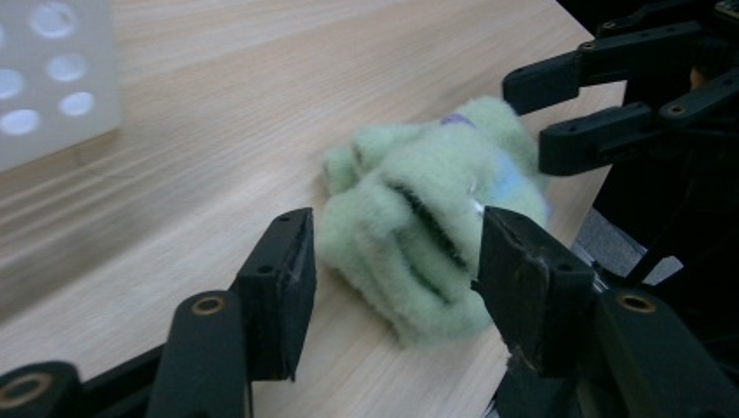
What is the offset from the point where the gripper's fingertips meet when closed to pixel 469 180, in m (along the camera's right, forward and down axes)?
(0.025, 0.016, -0.017)

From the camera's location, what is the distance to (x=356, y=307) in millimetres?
145

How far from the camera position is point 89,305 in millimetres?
110

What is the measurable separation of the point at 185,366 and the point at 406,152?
9.6cm

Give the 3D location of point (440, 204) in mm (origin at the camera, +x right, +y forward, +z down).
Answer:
(23, 123, -2)

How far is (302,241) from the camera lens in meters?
0.09

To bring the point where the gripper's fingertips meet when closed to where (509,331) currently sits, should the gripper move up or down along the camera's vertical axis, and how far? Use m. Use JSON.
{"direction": "down", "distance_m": 0.020}

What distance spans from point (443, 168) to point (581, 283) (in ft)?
0.22

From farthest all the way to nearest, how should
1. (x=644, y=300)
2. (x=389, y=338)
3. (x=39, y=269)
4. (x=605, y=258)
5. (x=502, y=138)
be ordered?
(x=605, y=258) > (x=502, y=138) > (x=389, y=338) > (x=39, y=269) > (x=644, y=300)

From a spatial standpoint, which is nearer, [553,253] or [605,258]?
[553,253]

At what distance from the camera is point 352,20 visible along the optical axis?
0.23m

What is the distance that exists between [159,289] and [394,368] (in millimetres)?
85

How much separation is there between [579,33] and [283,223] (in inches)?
16.33

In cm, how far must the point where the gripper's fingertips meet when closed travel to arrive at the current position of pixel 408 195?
1.8

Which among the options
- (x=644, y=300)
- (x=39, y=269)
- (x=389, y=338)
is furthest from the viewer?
(x=389, y=338)

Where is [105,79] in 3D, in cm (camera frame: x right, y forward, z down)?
(-8.0, 11.3, -3.9)

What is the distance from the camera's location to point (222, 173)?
0.15m

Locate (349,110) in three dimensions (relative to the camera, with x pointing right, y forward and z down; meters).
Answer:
(-0.010, 0.193, -0.050)

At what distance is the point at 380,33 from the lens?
0.24 metres

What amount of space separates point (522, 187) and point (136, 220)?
0.14 metres

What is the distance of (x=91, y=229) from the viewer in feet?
0.39

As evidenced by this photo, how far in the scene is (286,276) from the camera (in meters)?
0.08

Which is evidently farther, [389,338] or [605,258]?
[605,258]

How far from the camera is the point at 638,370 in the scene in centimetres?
5.2

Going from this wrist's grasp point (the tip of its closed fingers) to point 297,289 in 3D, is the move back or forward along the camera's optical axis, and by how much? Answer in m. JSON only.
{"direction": "back", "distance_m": 0.031}

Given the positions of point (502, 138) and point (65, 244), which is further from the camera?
point (502, 138)
